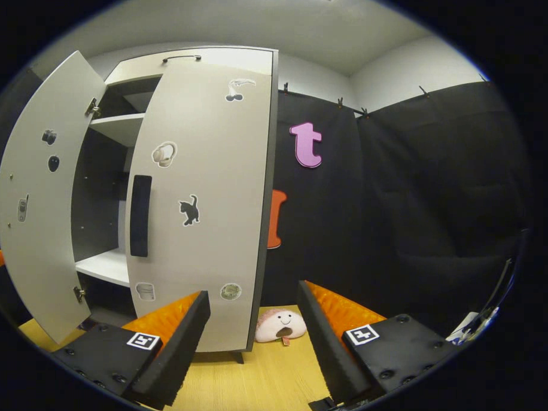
**Question:** Guess how far the plush toy seen at [280, 325] is from the lens. Report lengths in cm. A rough figure will do. Say it as you would aloud.
**Answer:** fifty-seven centimetres

**Question:** Guess how far pixel [366, 140] is from the lens. Report lengths in cm. A rough figure will do. Say it as you would aloud.
**Answer:** one hundred seven centimetres

**Question:** Guess how far pixel [410, 223] is from the lens. Report lengths in cm. A rough figure will do. Say it as you would aloud.
**Answer:** seventy-eight centimetres

**Question:** Guess how far pixel [373, 153] is from the lens. Report lengths in cm. A rough figure will do. Say it as you would aloud.
**Answer:** one hundred two centimetres

**Question:** Guess how far pixel [102, 307] is from the lens. Report lengths in cm. A rough figure will do. Say it as you would aloud.
**Answer:** thirty-three centimetres

**Question:** Guess how far pixel [284, 265] is from the lens. Report lengths in cm. A rough figure will do. Say it as you would aloud.
**Answer:** ninety-two centimetres

**Question:** how far away is the plush toy seen at [280, 325] from pixel [383, 169]
Report lengths in cm. A rough figure will do. Say it as you would aloud.
**Answer:** one hundred two centimetres

**Question:** Could you estimate how far pixel [383, 169] is from the camera, in cm? A rough figure will do. Say it as you would aloud.
**Answer:** ninety-six centimetres

